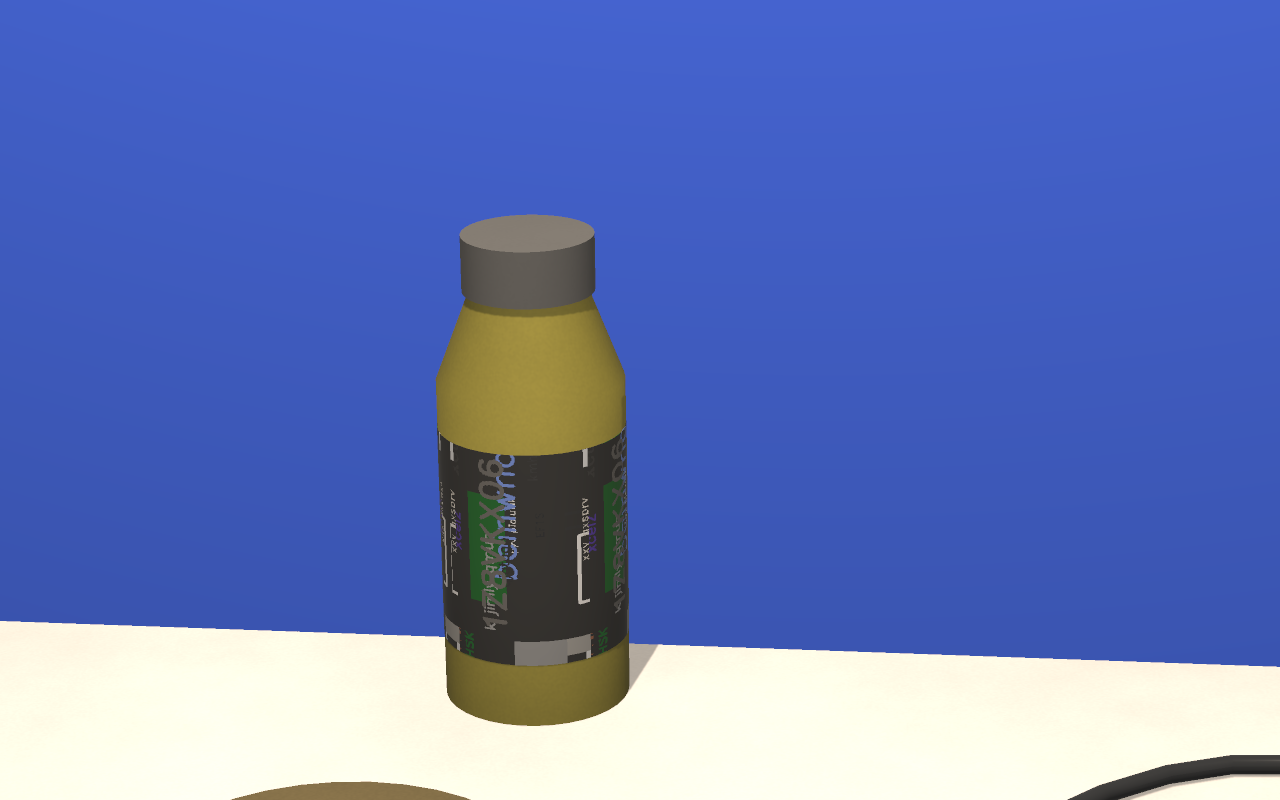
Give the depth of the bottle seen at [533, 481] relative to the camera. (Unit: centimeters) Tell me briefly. About 65.8 cm.
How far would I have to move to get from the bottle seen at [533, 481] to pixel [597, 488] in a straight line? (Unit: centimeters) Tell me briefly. Roughly 1.6 cm in a straight line.
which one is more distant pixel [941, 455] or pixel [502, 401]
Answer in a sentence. Pixel [941, 455] lies farther out.
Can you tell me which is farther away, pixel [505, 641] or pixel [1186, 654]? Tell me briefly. Farther: pixel [1186, 654]
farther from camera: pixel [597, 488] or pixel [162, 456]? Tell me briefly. Farther: pixel [162, 456]
